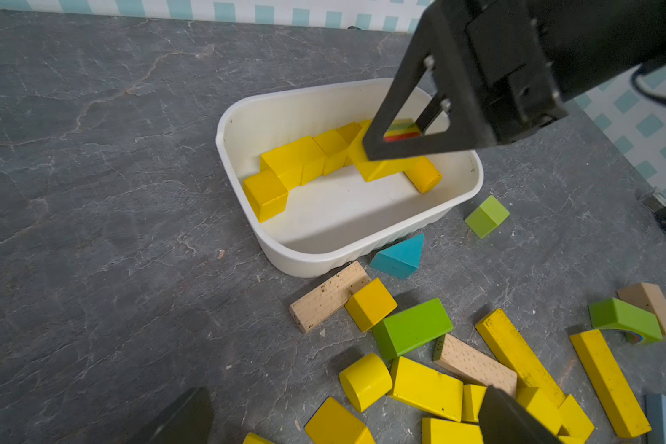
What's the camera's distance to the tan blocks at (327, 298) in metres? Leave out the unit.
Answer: 0.243
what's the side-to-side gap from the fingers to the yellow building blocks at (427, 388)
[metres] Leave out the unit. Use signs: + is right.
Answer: 0.069
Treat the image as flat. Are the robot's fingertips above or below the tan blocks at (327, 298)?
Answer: Below.
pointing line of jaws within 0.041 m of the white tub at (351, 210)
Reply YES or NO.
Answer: YES.
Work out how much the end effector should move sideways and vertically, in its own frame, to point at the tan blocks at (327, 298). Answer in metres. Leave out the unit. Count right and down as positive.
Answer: -0.013, 0.059
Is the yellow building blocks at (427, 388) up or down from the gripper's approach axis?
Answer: down
